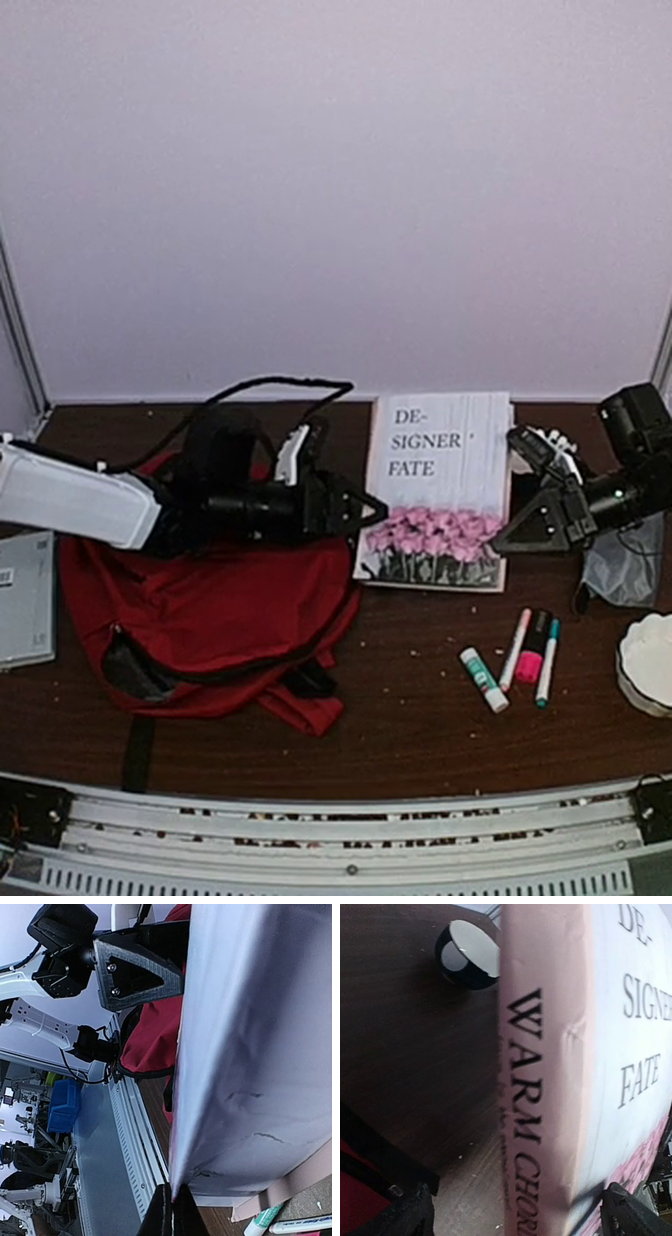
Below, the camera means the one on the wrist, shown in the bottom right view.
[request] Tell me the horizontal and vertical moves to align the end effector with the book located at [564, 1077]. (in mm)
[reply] right 11 mm and up 63 mm
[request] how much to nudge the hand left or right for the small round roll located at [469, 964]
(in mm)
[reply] left 61 mm
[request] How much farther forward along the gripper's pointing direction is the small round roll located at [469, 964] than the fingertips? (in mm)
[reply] 237 mm
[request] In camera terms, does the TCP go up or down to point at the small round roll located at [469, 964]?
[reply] up
